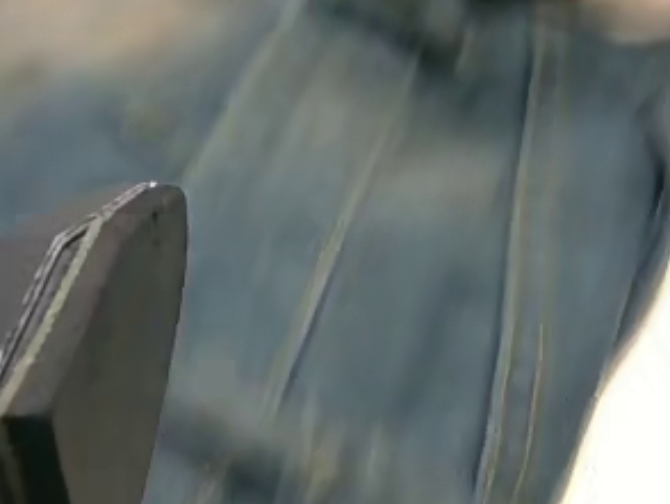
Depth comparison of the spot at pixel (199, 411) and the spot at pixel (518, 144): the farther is the spot at pixel (518, 144).
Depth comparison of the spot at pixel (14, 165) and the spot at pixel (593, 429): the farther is the spot at pixel (14, 165).
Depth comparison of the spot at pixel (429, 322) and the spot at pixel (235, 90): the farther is the spot at pixel (235, 90).
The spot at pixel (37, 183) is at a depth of 24.3 centimetres.
